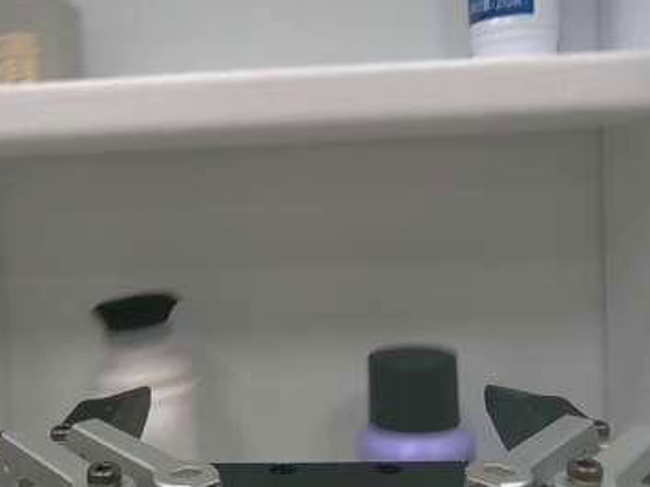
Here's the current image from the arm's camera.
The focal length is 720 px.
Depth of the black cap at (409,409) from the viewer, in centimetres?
approx. 26.8 centimetres

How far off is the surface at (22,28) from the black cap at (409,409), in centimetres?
approx. 19.8 centimetres

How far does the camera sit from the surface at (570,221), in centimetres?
approx. 32.0 centimetres

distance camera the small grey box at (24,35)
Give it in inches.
approx. 9.9 inches

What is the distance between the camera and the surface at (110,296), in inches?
approx. 12.4 inches

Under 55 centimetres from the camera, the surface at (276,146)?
yes

